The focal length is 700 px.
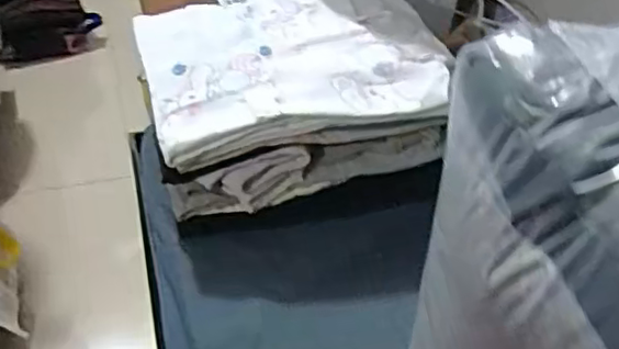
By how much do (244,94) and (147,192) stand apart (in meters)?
0.22

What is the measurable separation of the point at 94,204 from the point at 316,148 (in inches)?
51.98

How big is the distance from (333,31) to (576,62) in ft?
1.54

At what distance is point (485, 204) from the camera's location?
37.4 centimetres

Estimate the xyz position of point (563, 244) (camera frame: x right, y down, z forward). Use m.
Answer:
(0.120, 0.033, 0.329)

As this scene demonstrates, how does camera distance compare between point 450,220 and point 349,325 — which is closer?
point 450,220

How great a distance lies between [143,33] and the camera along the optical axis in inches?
32.22

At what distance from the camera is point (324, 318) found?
0.71m

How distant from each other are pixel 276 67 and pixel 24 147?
1.34 meters

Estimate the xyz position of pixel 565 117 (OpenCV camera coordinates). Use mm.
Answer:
(129, -28, 348)

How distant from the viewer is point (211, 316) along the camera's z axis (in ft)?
2.33

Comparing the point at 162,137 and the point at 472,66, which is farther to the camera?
the point at 162,137

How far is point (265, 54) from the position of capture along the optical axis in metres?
0.77

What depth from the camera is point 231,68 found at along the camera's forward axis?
0.75 m

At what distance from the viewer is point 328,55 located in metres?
0.77

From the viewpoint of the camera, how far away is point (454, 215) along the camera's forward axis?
15.64 inches

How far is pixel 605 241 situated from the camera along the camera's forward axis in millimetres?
311

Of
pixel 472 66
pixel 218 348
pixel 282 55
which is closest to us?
pixel 472 66

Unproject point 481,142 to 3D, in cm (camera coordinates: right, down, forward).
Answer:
(9.4, -1.8, 38.1)

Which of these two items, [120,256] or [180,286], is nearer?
[180,286]

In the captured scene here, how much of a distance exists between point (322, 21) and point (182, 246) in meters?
0.31

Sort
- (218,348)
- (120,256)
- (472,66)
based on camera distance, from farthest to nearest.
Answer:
(120,256), (218,348), (472,66)

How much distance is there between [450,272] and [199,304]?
37.1 cm
